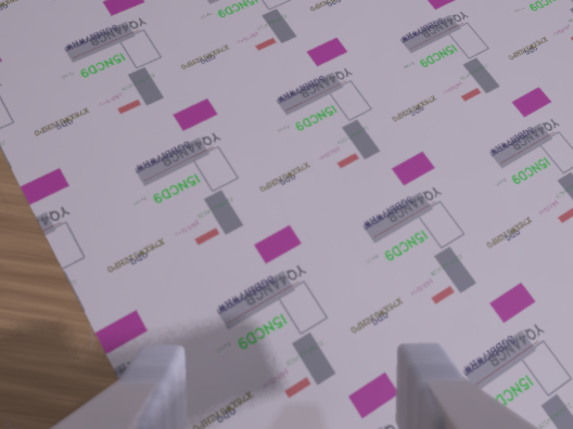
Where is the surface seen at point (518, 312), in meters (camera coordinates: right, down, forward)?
(0.070, 0.030, 0.178)

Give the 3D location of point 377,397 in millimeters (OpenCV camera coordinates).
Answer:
(25, 51, 166)

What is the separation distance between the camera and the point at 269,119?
19.6cm

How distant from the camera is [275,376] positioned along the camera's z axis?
0.17 m

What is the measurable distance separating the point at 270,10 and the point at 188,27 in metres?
0.03

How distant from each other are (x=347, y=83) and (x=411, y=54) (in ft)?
0.09

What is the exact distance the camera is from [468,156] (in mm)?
197

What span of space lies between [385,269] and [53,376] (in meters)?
0.10

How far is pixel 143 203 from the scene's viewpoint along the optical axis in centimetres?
18.2

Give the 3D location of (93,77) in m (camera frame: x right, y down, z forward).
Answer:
(-0.063, -0.045, 0.197)

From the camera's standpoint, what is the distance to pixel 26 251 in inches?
6.85

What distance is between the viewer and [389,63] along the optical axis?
20.8cm

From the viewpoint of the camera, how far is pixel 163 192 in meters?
0.18

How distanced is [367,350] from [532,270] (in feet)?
0.19

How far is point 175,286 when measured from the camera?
17.3 centimetres

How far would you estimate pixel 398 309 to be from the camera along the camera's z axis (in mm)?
176
